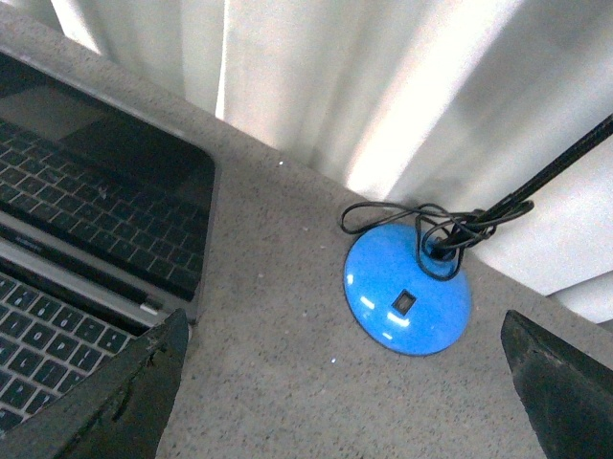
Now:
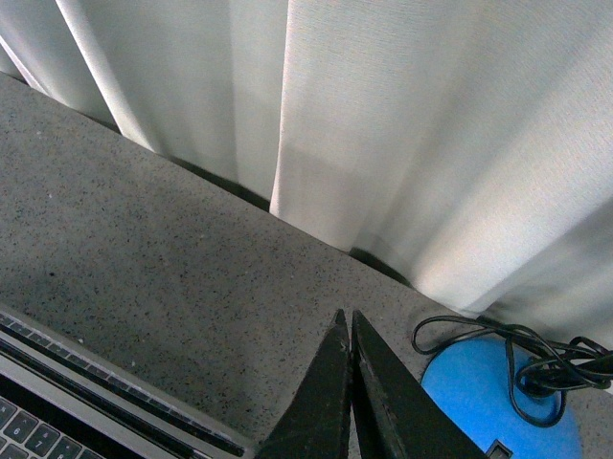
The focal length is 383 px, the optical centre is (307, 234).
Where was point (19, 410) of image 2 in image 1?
out of view
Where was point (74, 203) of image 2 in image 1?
hidden
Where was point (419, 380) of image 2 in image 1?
[345, 255]
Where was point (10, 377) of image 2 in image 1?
out of view
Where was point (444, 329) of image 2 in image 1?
[369, 217]
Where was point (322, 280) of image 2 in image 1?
[263, 174]
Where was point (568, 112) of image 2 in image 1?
out of view
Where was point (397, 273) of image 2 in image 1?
[331, 179]
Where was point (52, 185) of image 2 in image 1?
out of view
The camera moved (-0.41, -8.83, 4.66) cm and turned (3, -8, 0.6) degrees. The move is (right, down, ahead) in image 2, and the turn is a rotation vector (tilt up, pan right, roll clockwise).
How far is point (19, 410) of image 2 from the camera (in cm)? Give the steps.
Same point in image 1: out of view, so can't triangulate
Depth by eye ≈ 28.0 cm
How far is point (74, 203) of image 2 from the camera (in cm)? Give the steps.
Same point in image 1: hidden, so can't triangulate
Depth by eye ≈ 37.9 cm
